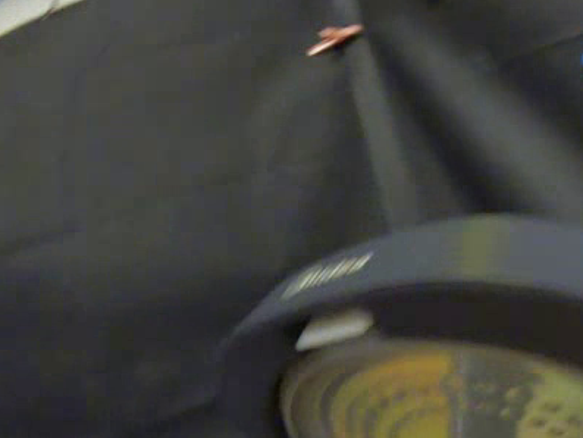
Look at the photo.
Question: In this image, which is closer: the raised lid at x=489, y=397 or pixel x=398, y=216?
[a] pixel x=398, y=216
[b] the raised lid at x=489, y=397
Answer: [b] the raised lid at x=489, y=397

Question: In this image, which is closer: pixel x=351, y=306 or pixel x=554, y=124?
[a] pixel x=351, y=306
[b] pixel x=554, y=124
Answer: [a] pixel x=351, y=306

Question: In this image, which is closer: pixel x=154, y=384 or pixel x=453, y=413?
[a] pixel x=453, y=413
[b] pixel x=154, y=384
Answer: [a] pixel x=453, y=413

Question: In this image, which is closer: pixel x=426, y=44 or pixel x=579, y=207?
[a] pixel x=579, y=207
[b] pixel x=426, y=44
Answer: [a] pixel x=579, y=207

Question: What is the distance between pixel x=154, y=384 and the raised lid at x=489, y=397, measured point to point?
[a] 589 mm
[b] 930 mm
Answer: [b] 930 mm

